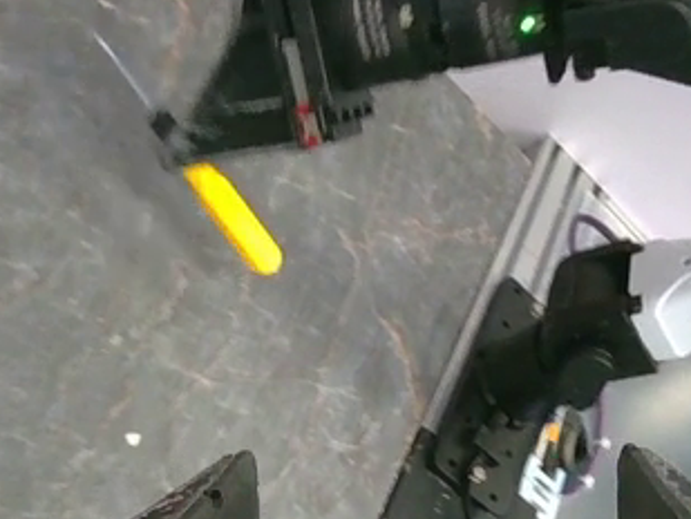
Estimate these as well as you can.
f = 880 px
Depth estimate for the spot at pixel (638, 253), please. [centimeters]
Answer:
It's roughly 53.4 centimeters from the lens.
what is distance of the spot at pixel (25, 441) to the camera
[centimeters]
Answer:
The camera is 43.4 centimeters from the spot at pixel (25, 441).
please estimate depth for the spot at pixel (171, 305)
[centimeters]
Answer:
Approximately 51.8 centimeters.
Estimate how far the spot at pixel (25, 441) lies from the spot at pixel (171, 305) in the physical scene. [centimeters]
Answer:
About 11.7 centimeters, straight-line.
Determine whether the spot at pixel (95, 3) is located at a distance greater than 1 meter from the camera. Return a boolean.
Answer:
False
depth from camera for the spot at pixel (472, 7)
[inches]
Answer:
It's 15.9 inches away.
